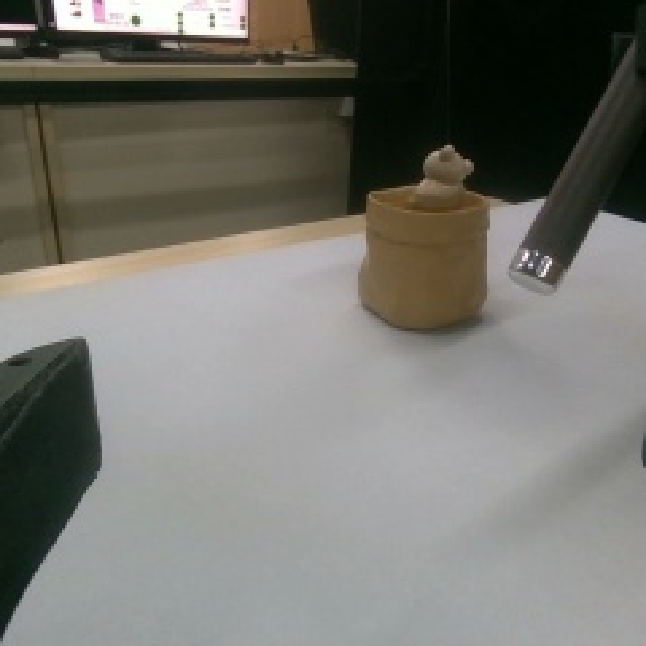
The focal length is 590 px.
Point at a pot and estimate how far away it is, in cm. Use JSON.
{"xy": [423, 265], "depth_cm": 34.8}
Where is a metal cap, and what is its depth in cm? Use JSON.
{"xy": [539, 270], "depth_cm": 20.4}
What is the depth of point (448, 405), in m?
0.30
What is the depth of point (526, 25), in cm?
109.8
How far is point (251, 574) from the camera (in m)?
0.20
